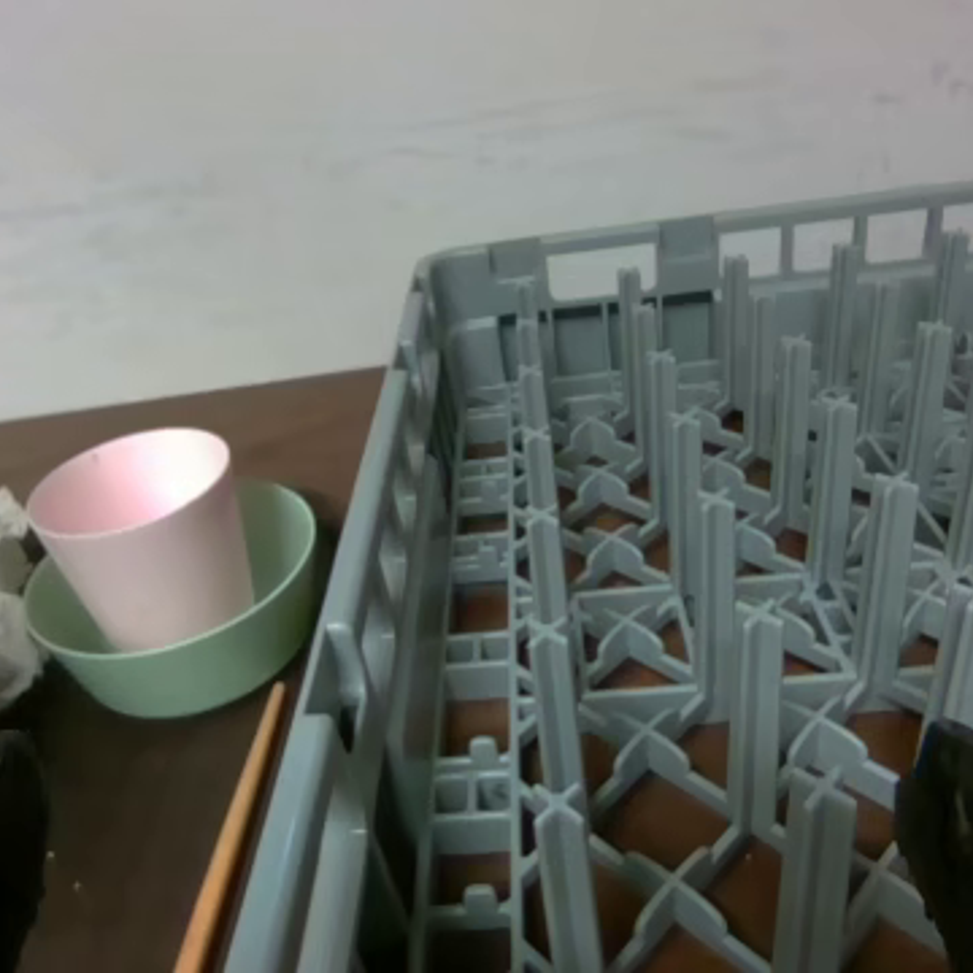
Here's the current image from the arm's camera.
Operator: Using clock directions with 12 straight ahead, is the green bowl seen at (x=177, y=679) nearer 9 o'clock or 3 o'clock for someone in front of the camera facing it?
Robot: 3 o'clock
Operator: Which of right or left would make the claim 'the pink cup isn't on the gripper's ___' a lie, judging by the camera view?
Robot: Left
